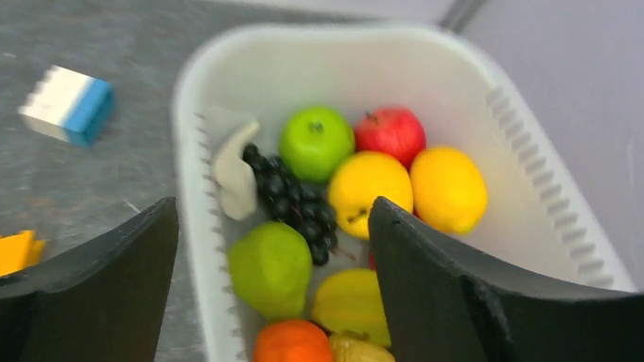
If the robot picked up the white basket at (196,148) and carried it to the red apple at (391,133), would that object end up farther from the camera or closer to it than where it started?
A) closer
B) farther
B
Horizontal direction for moving the white basket at (196,148) to the red apple at (391,133)? (left/right)
A) right
B) left
A
The green pear at (270,268) doesn't move. Which direction in the frame, up or down, does the green apple at (314,141) have to travel to reach it?
A) up
B) down
B
